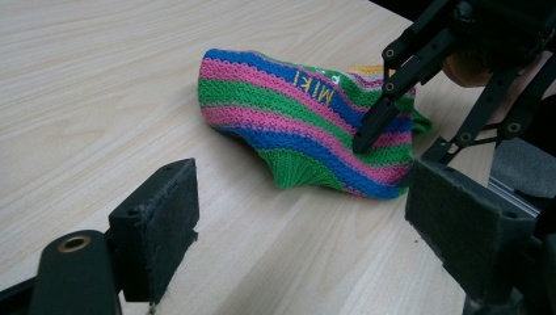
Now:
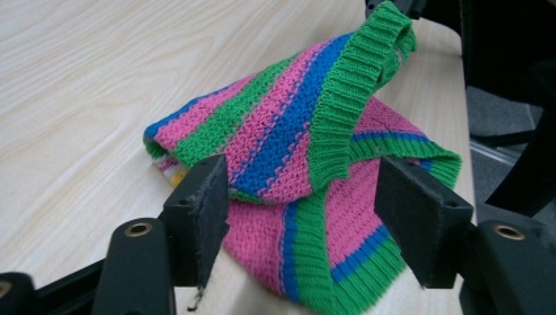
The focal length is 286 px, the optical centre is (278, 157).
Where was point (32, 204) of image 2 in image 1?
[175, 103]
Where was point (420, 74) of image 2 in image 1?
[462, 92]
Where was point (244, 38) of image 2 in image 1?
[322, 39]
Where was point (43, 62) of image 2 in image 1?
[185, 26]
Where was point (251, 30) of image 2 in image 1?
[328, 34]
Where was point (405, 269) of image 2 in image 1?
hidden
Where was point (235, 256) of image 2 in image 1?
hidden
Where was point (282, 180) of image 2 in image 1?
moved
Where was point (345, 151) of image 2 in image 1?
moved
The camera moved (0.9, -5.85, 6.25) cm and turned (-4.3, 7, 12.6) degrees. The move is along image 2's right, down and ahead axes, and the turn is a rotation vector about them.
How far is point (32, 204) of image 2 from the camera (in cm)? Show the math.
Same point in image 1: (175, 103)
Lens distortion: small
Corrected for the turn = (175, 103) rotated by (4.3, -7, -12.6) degrees = (119, 107)
Shift in y = 107 − 204 = -97 px
Pixels from centre = 107 − 157 = -50 px
Depth = (focal length × move down − pixels from centre × move ahead) ÷ shift = (286 × (-5.85) − (-50) × 6.25) ÷ (-97) = (-1673.1 − (-312.5)) ÷ (-97) = -1360.6 ÷ (-97) = 14.0 cm
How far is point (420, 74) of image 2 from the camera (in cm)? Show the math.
Same point in image 1: (462, 92)
Lens distortion: small
Corrected for the turn = (462, 92) rotated by (4.3, -7, -12.6) degrees = (400, 40)
Shift in y = 40 − 74 = -34 px
Pixels from centre = 40 − 157 = -117 px
Depth = (focal length × move down − pixels from centre × move ahead) ÷ shift = (286 × (-5.85) − (-117) × 6.25) ÷ (-34) = (-1673.1 − (-731.25)) ÷ (-34) = -941.85 ÷ (-34) = 27.7 cm
